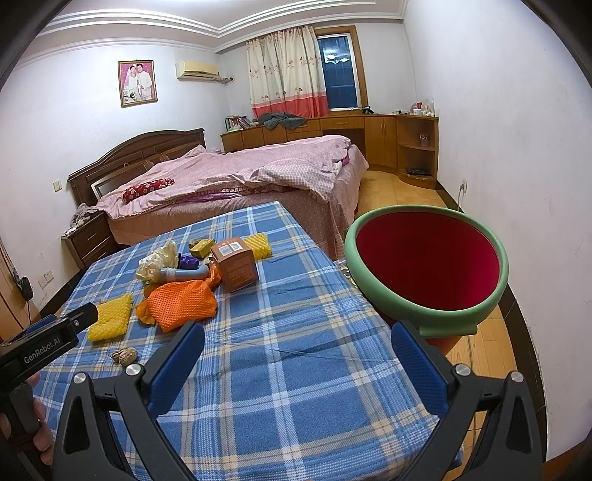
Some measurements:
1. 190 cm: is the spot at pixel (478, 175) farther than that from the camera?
no
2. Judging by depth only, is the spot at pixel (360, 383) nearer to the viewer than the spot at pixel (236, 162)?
yes
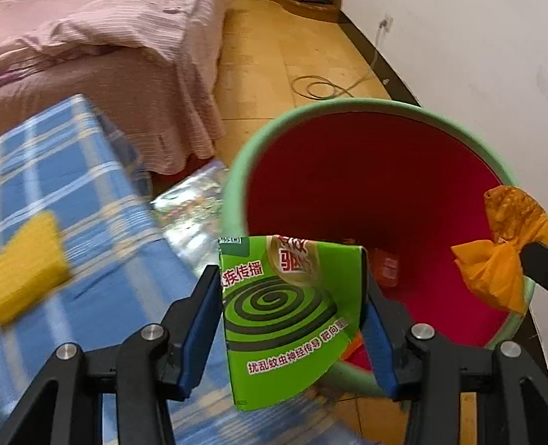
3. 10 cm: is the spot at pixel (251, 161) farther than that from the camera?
yes
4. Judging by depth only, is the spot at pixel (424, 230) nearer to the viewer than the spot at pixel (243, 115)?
yes
